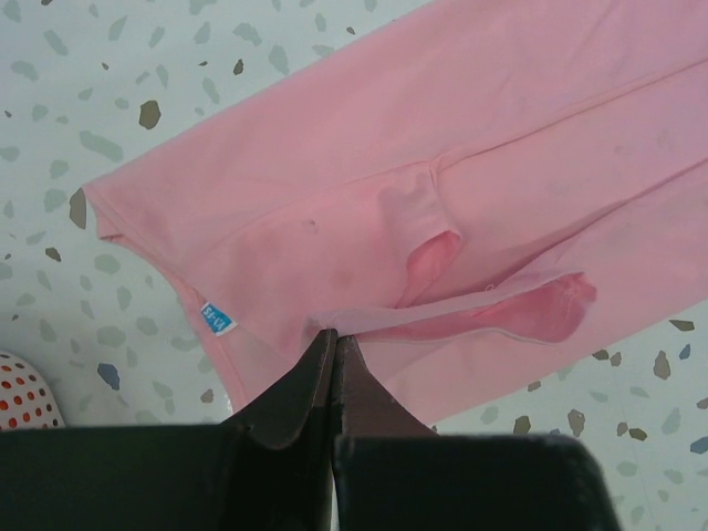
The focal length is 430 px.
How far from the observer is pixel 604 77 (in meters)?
0.28

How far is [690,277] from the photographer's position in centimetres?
29.6

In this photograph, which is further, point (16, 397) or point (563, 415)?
point (563, 415)

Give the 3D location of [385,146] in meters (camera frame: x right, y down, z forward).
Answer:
(0.016, -0.082, 0.287)

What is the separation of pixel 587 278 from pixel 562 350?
0.172 feet

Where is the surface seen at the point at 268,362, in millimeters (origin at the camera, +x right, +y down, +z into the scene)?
(-64, 64, 298)

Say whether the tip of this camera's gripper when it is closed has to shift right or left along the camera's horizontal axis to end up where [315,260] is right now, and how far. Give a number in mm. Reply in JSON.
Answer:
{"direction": "left", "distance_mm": 22}

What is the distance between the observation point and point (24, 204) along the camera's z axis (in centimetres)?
28.8

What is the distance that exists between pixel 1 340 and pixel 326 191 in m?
0.25

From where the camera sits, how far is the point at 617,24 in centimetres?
28.2

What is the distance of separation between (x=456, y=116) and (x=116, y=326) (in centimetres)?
27.2

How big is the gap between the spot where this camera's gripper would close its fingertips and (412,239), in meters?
0.15

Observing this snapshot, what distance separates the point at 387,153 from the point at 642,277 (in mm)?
195

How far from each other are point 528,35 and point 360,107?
0.12m

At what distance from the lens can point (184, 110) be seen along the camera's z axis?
0.28 metres

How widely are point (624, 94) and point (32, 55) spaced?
39.2 centimetres

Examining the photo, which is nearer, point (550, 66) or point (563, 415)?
point (550, 66)

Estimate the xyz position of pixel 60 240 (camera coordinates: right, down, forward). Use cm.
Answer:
(-20.5, -1.9, 29.0)

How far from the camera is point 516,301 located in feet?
0.91

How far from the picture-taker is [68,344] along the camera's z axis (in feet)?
0.97

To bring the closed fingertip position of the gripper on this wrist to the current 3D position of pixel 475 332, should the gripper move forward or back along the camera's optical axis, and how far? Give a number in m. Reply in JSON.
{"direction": "forward", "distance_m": 0.134}

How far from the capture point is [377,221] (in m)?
0.29

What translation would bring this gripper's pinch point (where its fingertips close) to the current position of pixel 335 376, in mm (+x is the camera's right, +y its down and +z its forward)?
(2, 1, -46)

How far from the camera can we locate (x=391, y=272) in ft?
0.96
